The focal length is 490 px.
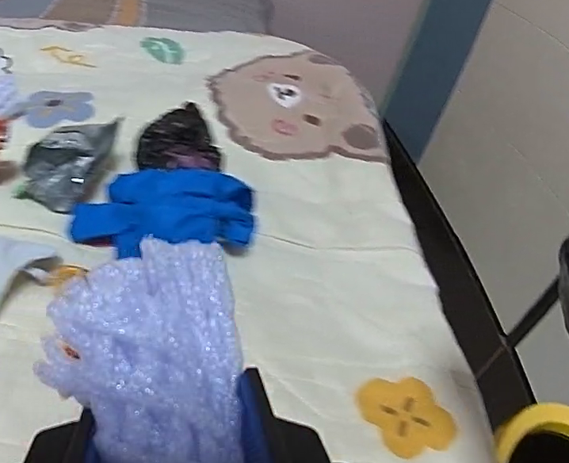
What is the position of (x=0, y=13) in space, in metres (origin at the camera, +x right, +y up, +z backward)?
(-0.510, 0.432, -0.744)

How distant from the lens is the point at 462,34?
143.7cm

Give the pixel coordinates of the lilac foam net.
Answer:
[158,364]

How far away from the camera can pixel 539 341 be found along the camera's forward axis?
99.1 cm

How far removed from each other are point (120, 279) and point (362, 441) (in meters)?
0.20

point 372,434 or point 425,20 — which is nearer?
point 372,434

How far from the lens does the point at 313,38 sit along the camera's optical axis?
67.84 inches

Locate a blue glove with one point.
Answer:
[173,209]

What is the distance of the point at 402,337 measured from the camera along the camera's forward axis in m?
0.33

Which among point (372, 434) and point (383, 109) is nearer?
point (372, 434)

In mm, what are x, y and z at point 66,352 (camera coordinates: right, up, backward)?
(-47, -26, -96)

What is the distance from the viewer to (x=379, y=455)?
0.25 m

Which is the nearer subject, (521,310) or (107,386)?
(107,386)

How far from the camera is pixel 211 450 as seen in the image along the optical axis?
0.10 metres

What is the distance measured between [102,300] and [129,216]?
0.21 metres

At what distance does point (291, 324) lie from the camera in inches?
11.96

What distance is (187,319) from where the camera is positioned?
0.341 feet

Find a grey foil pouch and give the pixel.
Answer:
(65,162)

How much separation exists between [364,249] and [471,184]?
1.08m

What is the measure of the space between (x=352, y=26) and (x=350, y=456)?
5.650 feet
